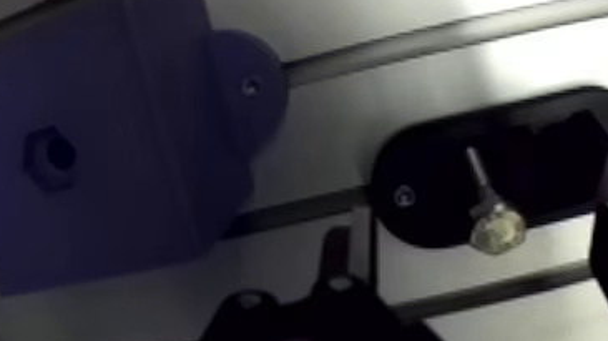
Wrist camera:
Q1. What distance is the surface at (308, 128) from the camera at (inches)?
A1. Roughly 9.1 inches from the viewpoint.

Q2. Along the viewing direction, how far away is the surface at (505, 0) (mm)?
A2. Around 209 millimeters.

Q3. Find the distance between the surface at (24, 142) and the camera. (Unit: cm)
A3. Close to 17.1 centimeters.

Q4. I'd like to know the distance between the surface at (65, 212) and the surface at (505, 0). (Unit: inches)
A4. Roughly 6.3 inches in a straight line.

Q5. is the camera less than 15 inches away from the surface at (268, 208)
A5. yes

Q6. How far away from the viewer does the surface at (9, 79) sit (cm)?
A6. Its depth is about 16.7 centimeters.

